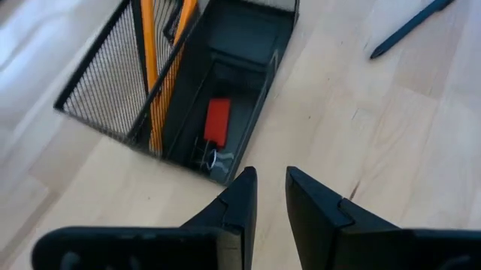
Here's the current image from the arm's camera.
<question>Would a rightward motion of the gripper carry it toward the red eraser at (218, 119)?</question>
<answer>nope</answer>
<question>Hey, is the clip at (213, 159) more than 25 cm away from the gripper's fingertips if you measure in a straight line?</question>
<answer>nope</answer>
